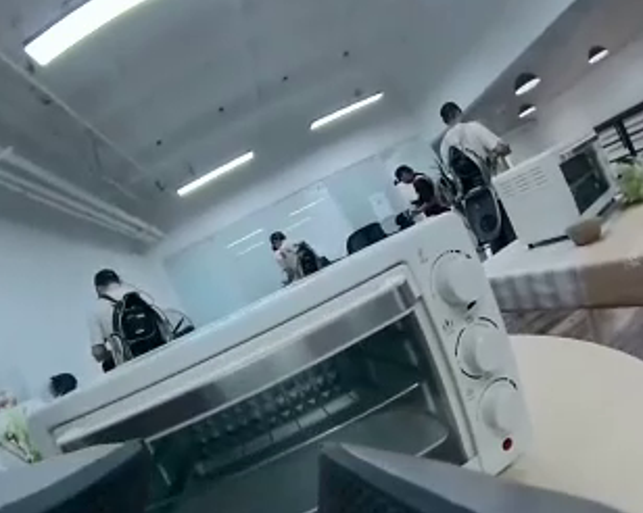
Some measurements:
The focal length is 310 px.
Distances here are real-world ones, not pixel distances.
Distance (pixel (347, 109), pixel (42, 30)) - 173.7 in
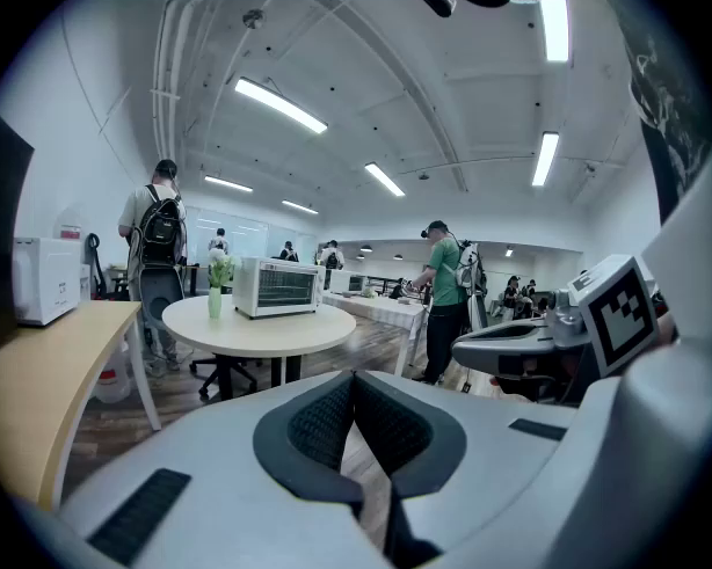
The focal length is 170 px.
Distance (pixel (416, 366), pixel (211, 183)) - 260.0 in
